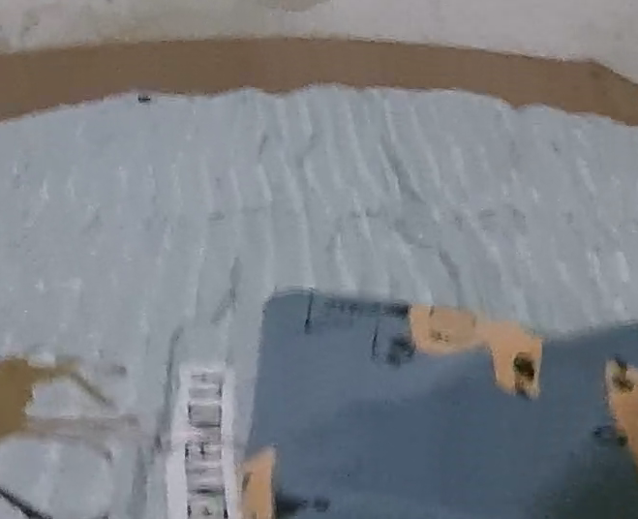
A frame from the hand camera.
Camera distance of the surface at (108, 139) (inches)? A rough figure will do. It's about 22 in away.
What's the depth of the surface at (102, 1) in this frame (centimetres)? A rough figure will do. I'd estimate 136 cm.
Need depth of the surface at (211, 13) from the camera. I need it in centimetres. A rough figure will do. Somewhere near 140 cm.
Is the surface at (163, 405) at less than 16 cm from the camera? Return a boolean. false
